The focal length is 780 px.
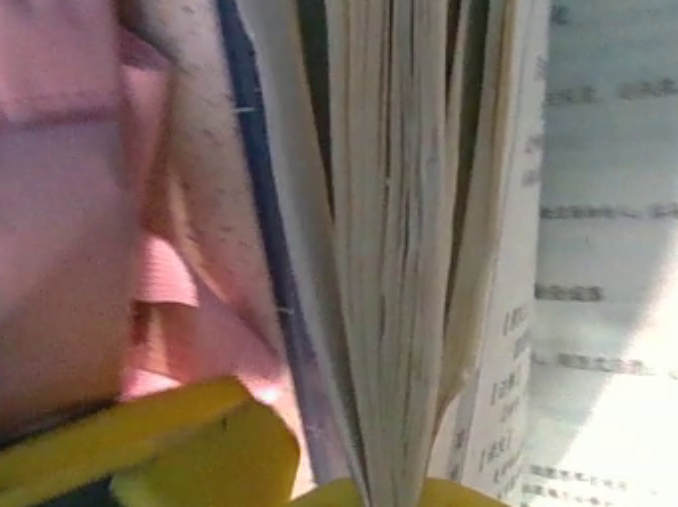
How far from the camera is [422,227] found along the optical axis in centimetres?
8.1

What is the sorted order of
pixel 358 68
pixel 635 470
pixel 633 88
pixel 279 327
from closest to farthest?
pixel 358 68 → pixel 633 88 → pixel 635 470 → pixel 279 327

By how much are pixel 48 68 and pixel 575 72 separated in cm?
11.6

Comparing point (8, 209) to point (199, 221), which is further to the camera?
point (199, 221)

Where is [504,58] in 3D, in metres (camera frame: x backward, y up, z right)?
(-0.095, 0.024, 0.021)

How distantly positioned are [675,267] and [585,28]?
0.158 feet

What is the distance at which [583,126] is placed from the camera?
14.7cm

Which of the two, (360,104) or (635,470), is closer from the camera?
(360,104)

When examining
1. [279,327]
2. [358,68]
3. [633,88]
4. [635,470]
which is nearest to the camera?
[358,68]

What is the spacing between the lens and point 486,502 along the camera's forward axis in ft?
0.27

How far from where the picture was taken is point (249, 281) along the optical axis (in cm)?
21.4

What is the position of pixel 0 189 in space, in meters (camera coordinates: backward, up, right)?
(-0.174, 0.014, -0.074)

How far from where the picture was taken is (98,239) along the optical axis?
0.19m

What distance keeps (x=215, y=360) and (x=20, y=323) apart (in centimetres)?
6.1

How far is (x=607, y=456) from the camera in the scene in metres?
0.17

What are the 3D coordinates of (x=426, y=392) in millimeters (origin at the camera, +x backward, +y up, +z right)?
(-81, -14, 9)

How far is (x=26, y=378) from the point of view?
0.620ft

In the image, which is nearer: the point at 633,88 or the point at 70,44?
the point at 633,88

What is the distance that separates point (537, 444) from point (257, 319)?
3.28 inches

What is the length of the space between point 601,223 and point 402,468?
0.09 meters

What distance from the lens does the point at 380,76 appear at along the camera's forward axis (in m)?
0.08

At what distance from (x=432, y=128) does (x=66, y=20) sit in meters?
0.13

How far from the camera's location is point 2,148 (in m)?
0.17
